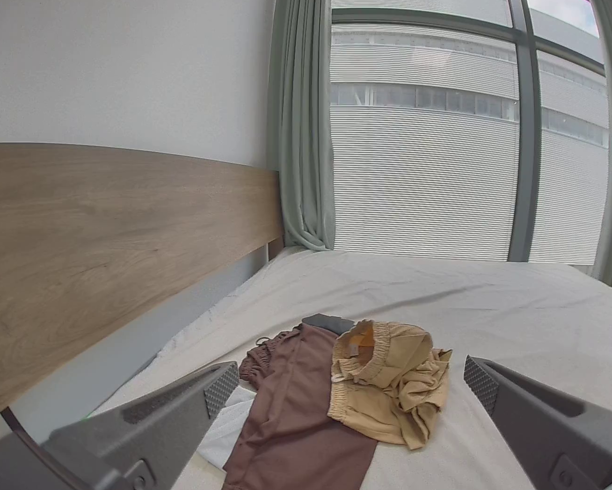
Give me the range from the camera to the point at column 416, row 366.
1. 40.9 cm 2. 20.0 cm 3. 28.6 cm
1

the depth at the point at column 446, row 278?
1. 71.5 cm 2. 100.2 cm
2

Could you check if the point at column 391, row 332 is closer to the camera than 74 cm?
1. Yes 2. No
1

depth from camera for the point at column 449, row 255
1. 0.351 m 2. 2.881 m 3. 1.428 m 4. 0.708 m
3

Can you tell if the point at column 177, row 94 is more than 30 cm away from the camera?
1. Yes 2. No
1

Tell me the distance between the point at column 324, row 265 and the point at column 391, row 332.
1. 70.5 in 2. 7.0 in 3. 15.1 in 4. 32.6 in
4

